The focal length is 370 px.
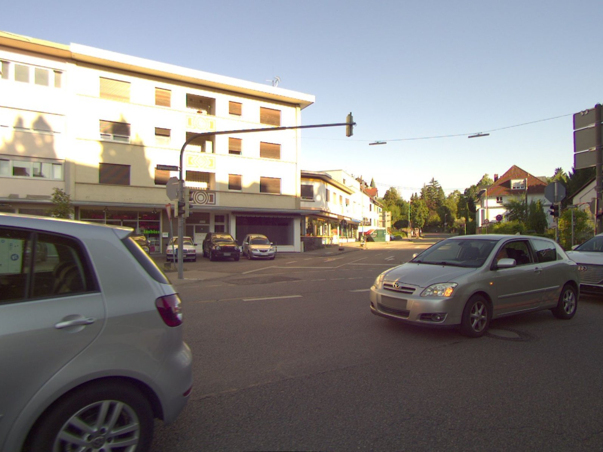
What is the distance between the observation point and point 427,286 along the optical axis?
544 centimetres

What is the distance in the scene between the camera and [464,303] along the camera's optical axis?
17.5ft

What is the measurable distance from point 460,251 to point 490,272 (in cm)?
199

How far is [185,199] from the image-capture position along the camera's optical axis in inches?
554

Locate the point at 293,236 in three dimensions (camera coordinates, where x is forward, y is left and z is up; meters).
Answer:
(31.51, 0.72, -0.84)

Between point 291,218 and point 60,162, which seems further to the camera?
point 291,218

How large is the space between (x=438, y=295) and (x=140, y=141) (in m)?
24.8

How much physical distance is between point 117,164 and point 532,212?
42.5 m

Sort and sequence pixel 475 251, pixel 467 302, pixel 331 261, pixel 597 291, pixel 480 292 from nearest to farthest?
pixel 467 302 → pixel 480 292 → pixel 475 251 → pixel 597 291 → pixel 331 261

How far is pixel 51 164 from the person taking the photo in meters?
23.1

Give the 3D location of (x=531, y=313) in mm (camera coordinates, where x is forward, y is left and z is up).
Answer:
(6820, -4124, -1512)

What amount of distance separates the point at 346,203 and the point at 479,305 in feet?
154

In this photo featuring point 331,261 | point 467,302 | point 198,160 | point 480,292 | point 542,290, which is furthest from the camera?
point 198,160

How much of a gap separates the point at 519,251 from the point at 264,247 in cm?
1767

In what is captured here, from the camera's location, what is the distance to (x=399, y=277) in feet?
18.7

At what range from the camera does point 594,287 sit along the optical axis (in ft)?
27.9

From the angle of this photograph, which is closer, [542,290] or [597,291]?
[542,290]

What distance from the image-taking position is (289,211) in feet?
102

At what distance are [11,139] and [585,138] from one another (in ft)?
99.7

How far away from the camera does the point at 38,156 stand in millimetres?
22352

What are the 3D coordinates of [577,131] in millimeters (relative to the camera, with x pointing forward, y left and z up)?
(17479, -12568, 4128)

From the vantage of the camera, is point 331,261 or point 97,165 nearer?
point 331,261

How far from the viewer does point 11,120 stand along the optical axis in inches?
854
